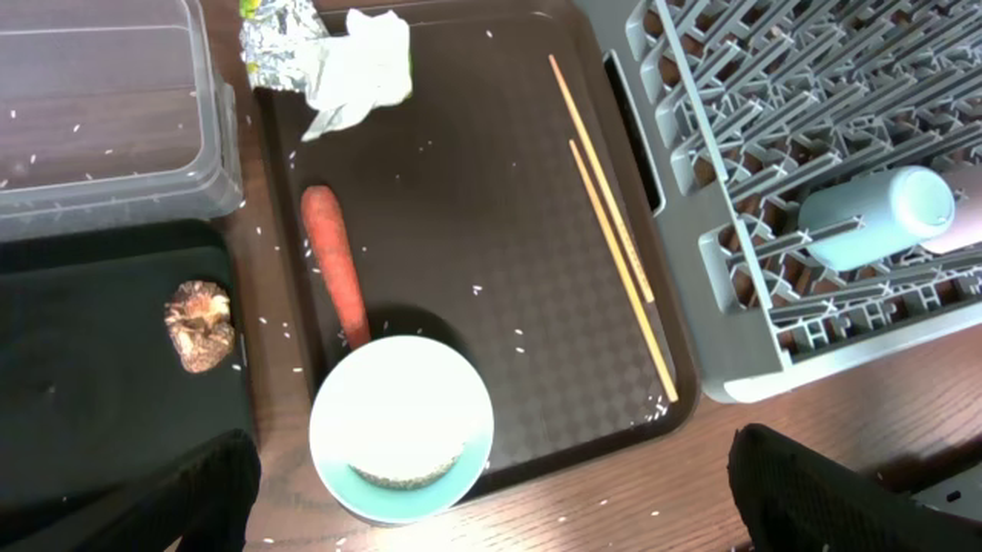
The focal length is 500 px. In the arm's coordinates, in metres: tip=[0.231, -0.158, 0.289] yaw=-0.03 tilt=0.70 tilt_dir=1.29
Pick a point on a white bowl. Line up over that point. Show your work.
White bowl: at (402, 430)
Going straight down, the gripper lands at: (414, 402)
Offset right in the image ≈ -0.007 m
Offset up in the image ≈ -0.020 m
Image right, in the arm's axes = (cos(yaw), sin(yaw)) = (cos(-0.03), sin(-0.03)) = (1.000, -0.030)
Image up, in the arm's axes = (-sin(yaw), cos(yaw)) = (0.030, 1.000)
Move = offset right × image right + offset up × image up = -0.007 × (1.000, -0.030) + (-0.020) × (0.030, 1.000) = (-0.008, -0.020) m
Target = tip + move = (0.231, -0.158) + (-0.008, -0.020) = (0.223, -0.178) m
Distance to move = √((-0.008)² + (-0.020)²) = 0.022 m
Already lined up (within 0.02 m)? 0.022 ≥ 0.02, so no
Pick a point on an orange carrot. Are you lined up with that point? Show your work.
Orange carrot: at (333, 266)
Going straight down, the gripper lands at: (414, 402)
Offset right in the image ≈ -0.063 m
Offset up in the image ≈ 0.097 m
Image right, in the arm's axes = (cos(yaw), sin(yaw)) = (cos(-0.03), sin(-0.03)) = (1.000, -0.030)
Image up, in the arm's axes = (-sin(yaw), cos(yaw)) = (0.030, 1.000)
Move = offset right × image right + offset up × image up = -0.063 × (1.000, -0.030) + 0.097 × (0.030, 1.000) = (-0.060, 0.099) m
Target = tip + move = (0.231, -0.158) + (-0.060, 0.099) = (0.171, -0.059) m
Distance to move = √((-0.060)² + 0.099²) = 0.116 m
Lined up (within 0.02 m)? 0.116 ≥ 0.02, so no
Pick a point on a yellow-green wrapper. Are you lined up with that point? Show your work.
Yellow-green wrapper: at (280, 32)
Going straight down, the gripper lands at: (414, 402)
Offset right in the image ≈ -0.111 m
Offset up in the image ≈ 0.264 m
Image right, in the arm's axes = (cos(yaw), sin(yaw)) = (cos(-0.03), sin(-0.03)) = (1.000, -0.030)
Image up, in the arm's axes = (-sin(yaw), cos(yaw)) = (0.030, 1.000)
Move = offset right × image right + offset up × image up = -0.111 × (1.000, -0.030) + 0.264 × (0.030, 1.000) = (-0.103, 0.267) m
Target = tip + move = (0.231, -0.158) + (-0.103, 0.267) = (0.128, 0.109) m
Distance to move = √((-0.103)² + 0.267²) = 0.286 m
Lined up (within 0.02 m)? 0.286 ≥ 0.02, so no
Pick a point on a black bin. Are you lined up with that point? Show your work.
Black bin: at (92, 400)
Going straight down, the gripper lands at: (414, 402)
Offset right in the image ≈ -0.218 m
Offset up in the image ≈ -0.001 m
Image right, in the arm's axes = (cos(yaw), sin(yaw)) = (cos(-0.03), sin(-0.03)) = (1.000, -0.030)
Image up, in the arm's axes = (-sin(yaw), cos(yaw)) = (0.030, 1.000)
Move = offset right × image right + offset up × image up = -0.218 × (1.000, -0.030) + (-0.001) × (0.030, 1.000) = (-0.218, 0.006) m
Target = tip + move = (0.231, -0.158) + (-0.218, 0.006) = (0.013, -0.152) m
Distance to move = √((-0.218)² + 0.006²) = 0.218 m
Lined up (within 0.02 m)? 0.218 ≥ 0.02, so no
